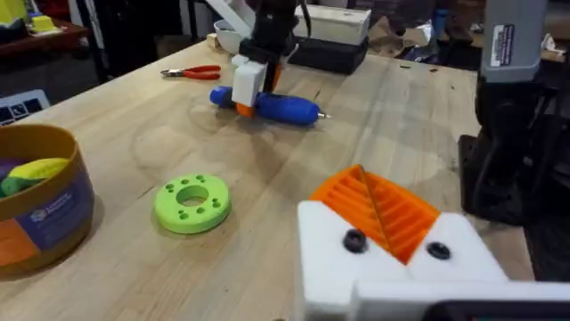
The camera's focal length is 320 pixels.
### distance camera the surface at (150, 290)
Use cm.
30.7 cm

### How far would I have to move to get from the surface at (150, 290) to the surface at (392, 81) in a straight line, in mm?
678 mm

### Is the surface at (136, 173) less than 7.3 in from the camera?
no

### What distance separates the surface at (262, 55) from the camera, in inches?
19.3 in

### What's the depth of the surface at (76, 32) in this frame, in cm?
134.3 cm

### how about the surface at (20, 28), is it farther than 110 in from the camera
no

